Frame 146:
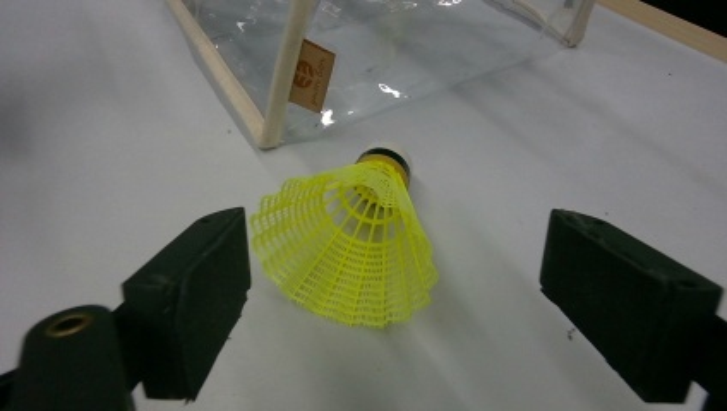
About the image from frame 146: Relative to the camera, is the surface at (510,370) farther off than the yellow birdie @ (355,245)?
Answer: No.
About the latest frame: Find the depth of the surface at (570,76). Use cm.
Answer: 25 centimetres.
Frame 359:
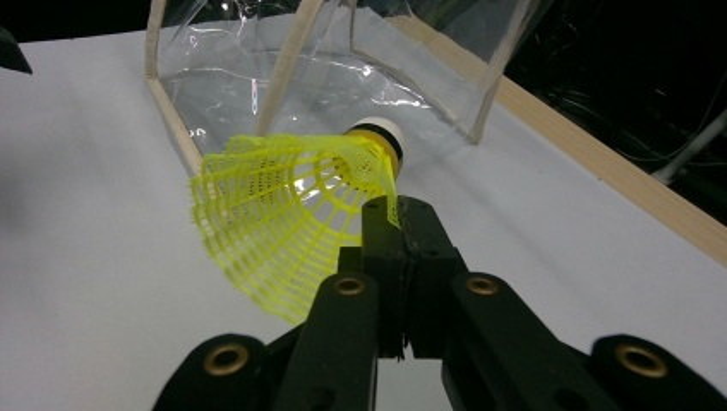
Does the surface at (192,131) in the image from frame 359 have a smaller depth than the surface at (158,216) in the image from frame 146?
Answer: No.
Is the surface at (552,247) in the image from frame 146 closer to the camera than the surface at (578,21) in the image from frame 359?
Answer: Yes.
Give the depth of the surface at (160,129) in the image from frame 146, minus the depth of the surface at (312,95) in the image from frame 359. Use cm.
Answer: -17 centimetres.
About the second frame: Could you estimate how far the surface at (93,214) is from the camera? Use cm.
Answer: 25 centimetres.
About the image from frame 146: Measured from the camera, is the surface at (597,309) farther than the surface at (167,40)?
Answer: No.
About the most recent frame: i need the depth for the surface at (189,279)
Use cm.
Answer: 23 centimetres.
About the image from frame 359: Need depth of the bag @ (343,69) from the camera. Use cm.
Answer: 41 centimetres.
